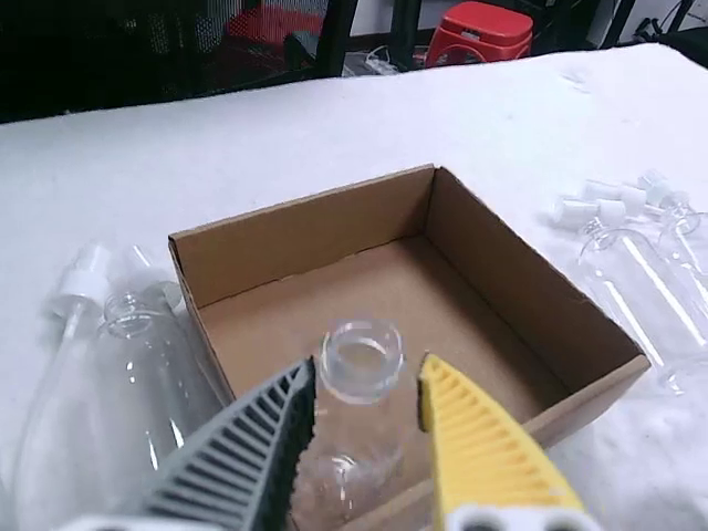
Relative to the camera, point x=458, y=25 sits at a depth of 1.76 m.
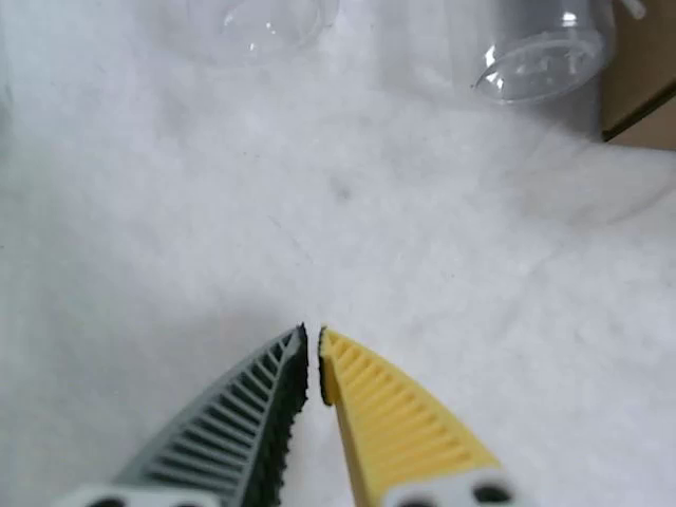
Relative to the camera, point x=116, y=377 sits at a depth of 0.18 m.
